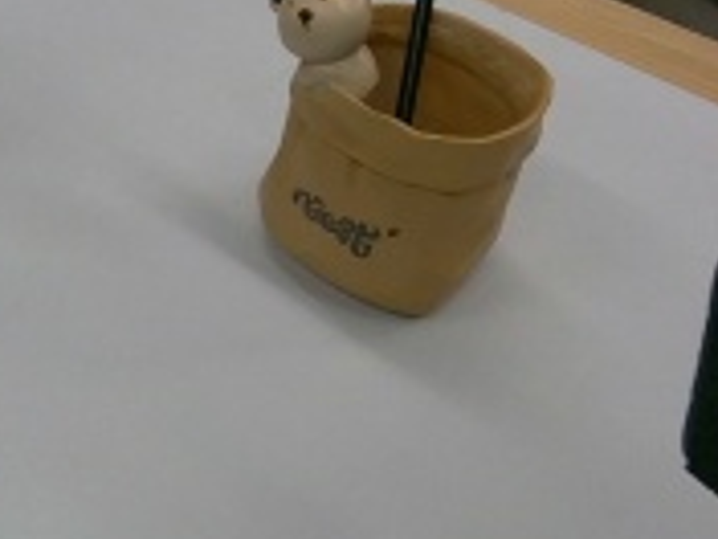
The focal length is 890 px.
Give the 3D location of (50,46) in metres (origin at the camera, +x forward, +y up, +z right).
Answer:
(0.389, 0.103, -0.142)

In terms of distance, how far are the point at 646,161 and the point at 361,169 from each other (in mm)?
170

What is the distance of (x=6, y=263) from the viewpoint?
11.61 inches

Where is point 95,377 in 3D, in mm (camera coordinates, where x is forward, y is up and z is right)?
(269, -34, -82)

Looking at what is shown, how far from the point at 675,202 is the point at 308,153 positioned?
0.17 meters

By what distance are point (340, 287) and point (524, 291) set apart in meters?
0.07

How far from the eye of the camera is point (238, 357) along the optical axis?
0.28 meters

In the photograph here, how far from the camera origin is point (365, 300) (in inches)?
11.94

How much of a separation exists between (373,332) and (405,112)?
0.07m

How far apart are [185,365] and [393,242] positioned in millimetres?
76

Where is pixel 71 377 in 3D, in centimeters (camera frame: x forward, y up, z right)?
(26.7, -3.4, -9.0)

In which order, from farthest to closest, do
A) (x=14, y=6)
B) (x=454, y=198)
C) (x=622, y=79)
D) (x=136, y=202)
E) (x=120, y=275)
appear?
1. (x=622, y=79)
2. (x=14, y=6)
3. (x=136, y=202)
4. (x=120, y=275)
5. (x=454, y=198)

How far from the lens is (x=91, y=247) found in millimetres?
307

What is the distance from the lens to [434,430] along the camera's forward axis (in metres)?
0.28

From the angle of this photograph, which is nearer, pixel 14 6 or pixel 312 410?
pixel 312 410

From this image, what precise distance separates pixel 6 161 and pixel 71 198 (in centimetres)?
3.5

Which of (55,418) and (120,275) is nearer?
(55,418)

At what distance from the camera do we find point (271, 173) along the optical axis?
303 mm

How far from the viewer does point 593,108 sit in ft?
1.36

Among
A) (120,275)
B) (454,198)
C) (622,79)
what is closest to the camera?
(454,198)

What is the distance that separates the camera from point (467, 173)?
262mm

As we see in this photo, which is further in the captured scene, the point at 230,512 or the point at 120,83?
the point at 120,83

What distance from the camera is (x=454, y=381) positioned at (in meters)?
0.29
